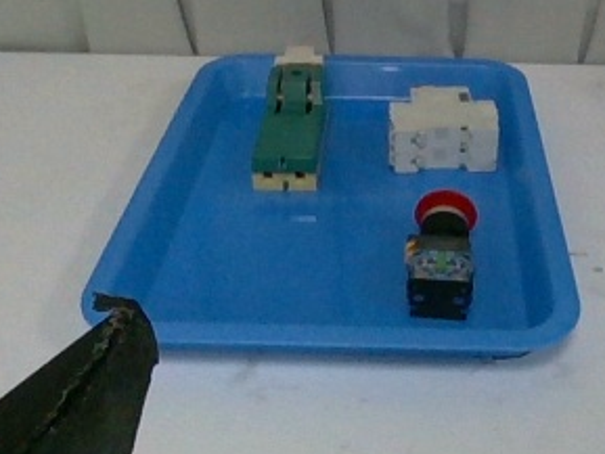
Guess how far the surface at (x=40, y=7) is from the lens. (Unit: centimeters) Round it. Around 74 cm.
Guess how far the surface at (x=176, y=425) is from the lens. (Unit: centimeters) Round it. Around 43 cm.
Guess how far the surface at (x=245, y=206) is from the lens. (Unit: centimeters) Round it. Around 57 cm.
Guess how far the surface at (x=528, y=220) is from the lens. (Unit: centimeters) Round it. Around 51 cm.
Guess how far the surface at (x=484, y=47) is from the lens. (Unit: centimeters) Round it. Around 71 cm.
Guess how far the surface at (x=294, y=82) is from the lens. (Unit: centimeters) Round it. Around 61 cm.
